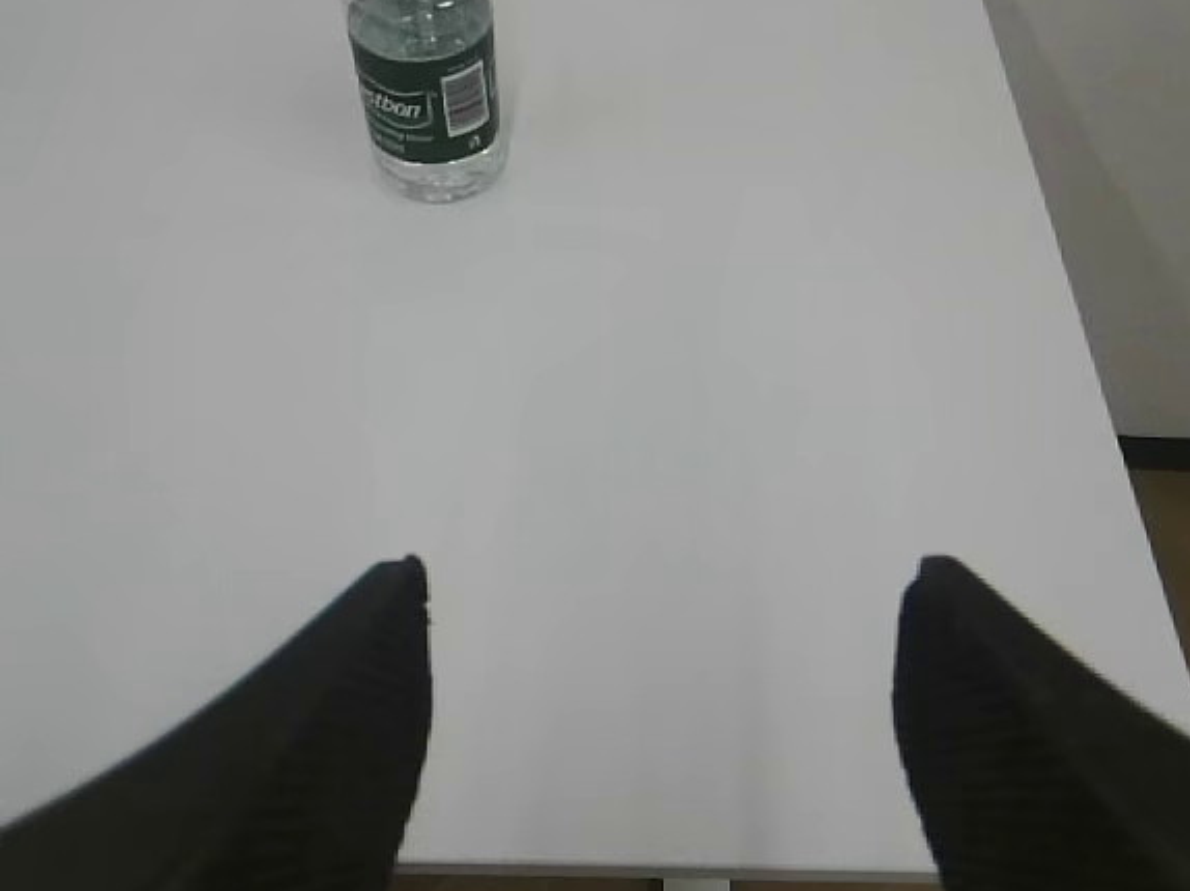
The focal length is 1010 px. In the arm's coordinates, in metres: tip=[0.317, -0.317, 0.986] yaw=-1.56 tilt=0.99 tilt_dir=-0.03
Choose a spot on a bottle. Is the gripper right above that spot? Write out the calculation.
Bottle: at (423, 69)
Where the gripper would land: (600, 857)
Error right in the picture ~ -0.077 m
Error up in the picture ~ 0.281 m
Picture right, in the arm's axes = (cos(yaw), sin(yaw)) = (cos(-1.56), sin(-1.56)) = (0.011, -1.000)
Picture up, in the arm's axes = (-sin(yaw), cos(yaw)) = (1.000, 0.011)
Move = error right * picture right + error up * picture up = -0.077 * (0.011, -1.000) + 0.281 * (1.000, 0.011) = (0.280, 0.080) m
New position = tip + move = (0.317, -0.317) + (0.280, 0.080) = (0.597, -0.237) m
Distance to move = sqrt(0.280**2 + 0.080**2) = 0.291 m
Lined up (within 0.02 m)? 0.291 >= 0.02, so no
